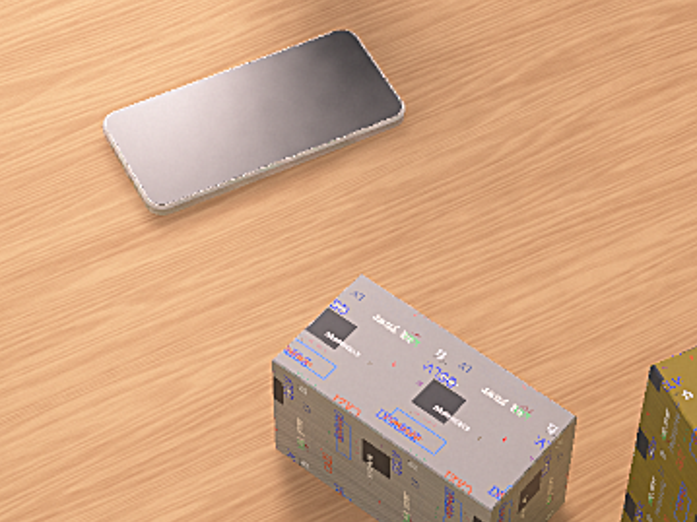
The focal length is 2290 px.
What's the range from the camera to the phone at [253, 121]? approximately 1244 mm
What's the distance between the phone at [253, 121] and the surface at [466, 284]? approximately 153 mm
Estimate the camera's range to the surface at [144, 309]. approximately 1179 mm
Depth of the surface at [466, 284] from the viewer? approximately 1189 mm
Compare the surface at [661, 427] with the surface at [162, 367]: which one is closer to the camera? the surface at [661, 427]
dist the surface at [162, 367] to the surface at [499, 443]? approximately 202 mm
